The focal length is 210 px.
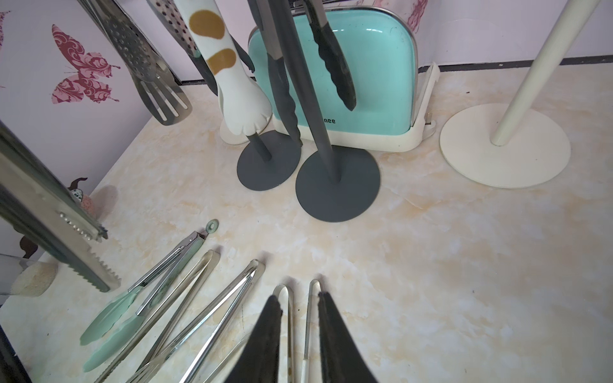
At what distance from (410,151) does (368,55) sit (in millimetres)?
168

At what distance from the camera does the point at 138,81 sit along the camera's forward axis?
0.229 m

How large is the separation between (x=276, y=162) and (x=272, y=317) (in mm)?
352

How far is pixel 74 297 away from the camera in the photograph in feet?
1.383

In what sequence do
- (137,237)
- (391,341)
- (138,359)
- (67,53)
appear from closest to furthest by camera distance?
(391,341), (138,359), (137,237), (67,53)

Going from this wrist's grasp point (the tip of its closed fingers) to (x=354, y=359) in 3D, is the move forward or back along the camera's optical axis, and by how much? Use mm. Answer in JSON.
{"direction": "back", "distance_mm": 34}

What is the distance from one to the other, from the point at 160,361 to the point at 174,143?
0.453 meters

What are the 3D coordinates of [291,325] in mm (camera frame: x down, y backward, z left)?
(167, -272, 9)

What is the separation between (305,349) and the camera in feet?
0.836

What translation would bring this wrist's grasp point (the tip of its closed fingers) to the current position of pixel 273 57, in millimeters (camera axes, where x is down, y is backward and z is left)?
(-141, -70, 20)

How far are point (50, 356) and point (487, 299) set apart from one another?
2.188 feet

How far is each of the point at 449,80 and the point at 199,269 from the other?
53.3cm

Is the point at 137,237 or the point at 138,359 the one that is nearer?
the point at 138,359

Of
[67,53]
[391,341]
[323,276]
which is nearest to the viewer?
[391,341]

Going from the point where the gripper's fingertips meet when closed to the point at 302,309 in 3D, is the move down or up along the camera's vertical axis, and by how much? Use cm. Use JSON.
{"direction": "down", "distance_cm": 10.3}

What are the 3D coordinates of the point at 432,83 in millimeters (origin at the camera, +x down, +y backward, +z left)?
(-153, -349, -218)

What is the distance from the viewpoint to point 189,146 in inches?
21.51

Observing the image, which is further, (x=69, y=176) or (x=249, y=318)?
(x=69, y=176)

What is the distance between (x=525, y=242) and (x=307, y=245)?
257mm

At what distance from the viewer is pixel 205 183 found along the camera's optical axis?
462 millimetres

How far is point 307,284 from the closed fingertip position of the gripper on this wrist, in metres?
0.215

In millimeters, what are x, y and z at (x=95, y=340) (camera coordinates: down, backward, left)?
(244, -360, 339)

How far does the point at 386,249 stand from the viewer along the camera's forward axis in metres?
0.285

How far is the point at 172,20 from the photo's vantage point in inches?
7.96

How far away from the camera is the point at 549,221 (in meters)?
0.244

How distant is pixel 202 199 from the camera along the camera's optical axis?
440mm
